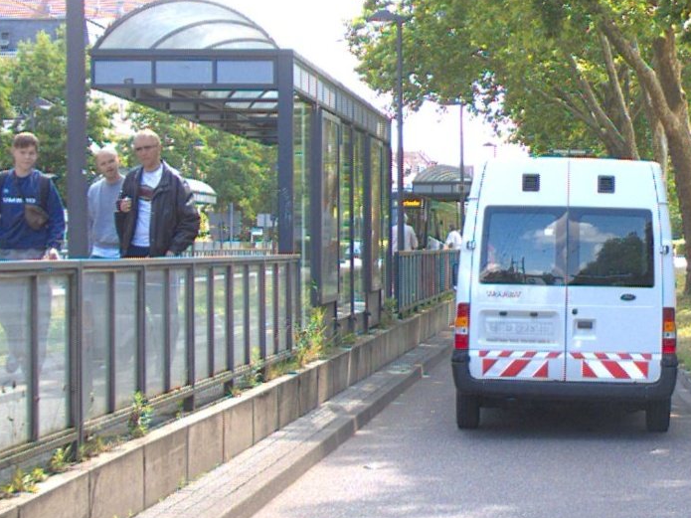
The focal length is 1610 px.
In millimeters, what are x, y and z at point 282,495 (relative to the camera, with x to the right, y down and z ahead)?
(-384, 1426, 10317)

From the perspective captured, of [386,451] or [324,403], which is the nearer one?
[386,451]

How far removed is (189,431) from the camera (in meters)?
9.83

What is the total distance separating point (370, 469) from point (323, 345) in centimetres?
405

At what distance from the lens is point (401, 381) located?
1815cm

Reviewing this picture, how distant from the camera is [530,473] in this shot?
11.3m

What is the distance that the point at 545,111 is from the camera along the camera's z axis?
74.0 metres

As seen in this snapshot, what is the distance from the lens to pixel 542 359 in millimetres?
12961

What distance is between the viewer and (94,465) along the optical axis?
27.1 ft

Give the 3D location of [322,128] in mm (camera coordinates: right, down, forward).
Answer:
(-222, -1240, 16220)

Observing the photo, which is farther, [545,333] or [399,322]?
[399,322]

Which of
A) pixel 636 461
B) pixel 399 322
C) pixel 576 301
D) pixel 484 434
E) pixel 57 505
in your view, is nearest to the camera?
pixel 57 505

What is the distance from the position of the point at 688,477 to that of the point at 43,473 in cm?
495

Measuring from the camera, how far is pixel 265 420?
12129mm

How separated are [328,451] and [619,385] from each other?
246 cm

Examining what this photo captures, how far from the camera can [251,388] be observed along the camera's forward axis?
12482 millimetres

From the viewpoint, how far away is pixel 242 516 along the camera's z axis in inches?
357

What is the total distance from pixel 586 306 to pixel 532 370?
2.16 ft

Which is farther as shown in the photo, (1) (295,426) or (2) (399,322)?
(2) (399,322)

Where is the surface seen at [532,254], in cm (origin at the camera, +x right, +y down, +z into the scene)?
(180, -4, 1551)

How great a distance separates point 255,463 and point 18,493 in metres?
3.95

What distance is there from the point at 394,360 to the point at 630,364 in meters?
8.23

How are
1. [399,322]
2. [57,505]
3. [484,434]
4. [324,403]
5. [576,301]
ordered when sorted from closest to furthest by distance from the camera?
[57,505]
[576,301]
[484,434]
[324,403]
[399,322]
